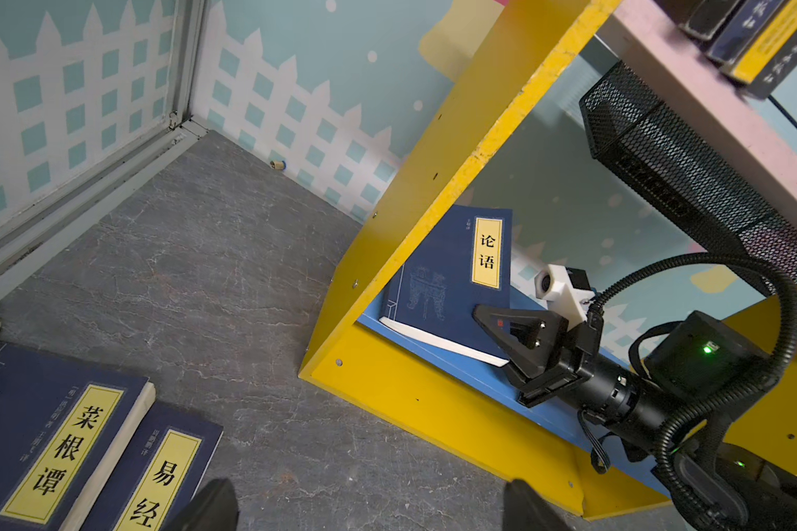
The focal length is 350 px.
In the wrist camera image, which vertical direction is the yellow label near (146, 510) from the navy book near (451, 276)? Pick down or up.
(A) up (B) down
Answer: B
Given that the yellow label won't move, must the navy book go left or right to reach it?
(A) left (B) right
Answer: A
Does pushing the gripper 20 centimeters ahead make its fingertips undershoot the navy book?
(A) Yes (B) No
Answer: A
